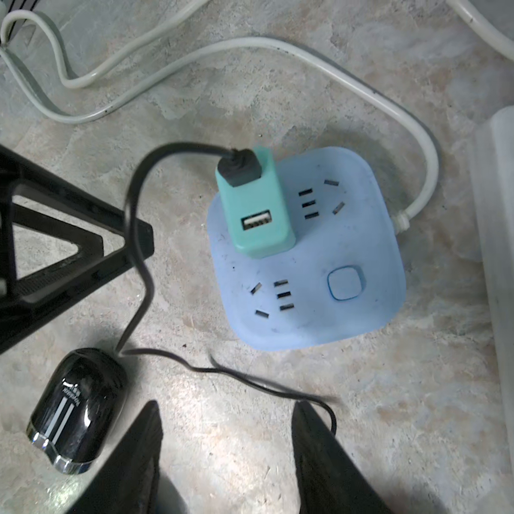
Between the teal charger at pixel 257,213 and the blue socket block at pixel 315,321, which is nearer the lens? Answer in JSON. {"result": "teal charger"}
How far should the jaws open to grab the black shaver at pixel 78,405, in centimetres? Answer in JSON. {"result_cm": 5.1}
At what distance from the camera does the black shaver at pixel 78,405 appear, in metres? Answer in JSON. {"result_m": 0.192}
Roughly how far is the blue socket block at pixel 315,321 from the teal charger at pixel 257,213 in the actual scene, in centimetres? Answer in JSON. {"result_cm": 6.6}
